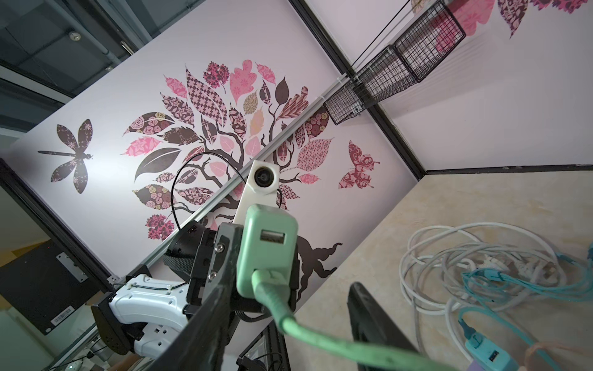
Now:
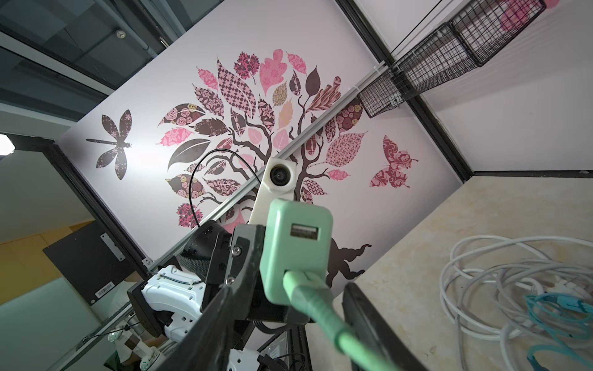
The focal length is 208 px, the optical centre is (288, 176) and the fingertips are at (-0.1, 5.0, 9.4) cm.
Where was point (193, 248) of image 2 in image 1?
[178, 247]
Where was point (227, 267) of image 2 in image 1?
[210, 263]
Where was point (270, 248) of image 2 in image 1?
[243, 250]
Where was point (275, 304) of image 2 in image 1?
[245, 298]
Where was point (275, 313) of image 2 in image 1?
[252, 304]
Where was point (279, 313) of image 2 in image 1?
[256, 304]
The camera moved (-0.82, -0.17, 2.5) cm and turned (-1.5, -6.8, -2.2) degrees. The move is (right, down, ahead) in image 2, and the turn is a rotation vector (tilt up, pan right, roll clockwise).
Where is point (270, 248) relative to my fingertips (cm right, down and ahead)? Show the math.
Match in image 1: (243, 250)
Lens distortion: small
With the camera's turn undone = (243, 250) rotated by (1.5, 6.8, 2.2) degrees = (266, 241)
Shift in y = 241 - 248 = -7 px, too small to triangulate
Estimated depth ≈ 8.9 cm
Right of the camera ≈ -0.8 cm
Down from the camera ≈ 2.9 cm
From the fingertips = (right, down, depth) - fingertips = (-0.8, 2.9, 8.9) - (-0.1, 5.0, 9.4) = (-0.7, -2.1, -0.5) cm
Between the fingers? no
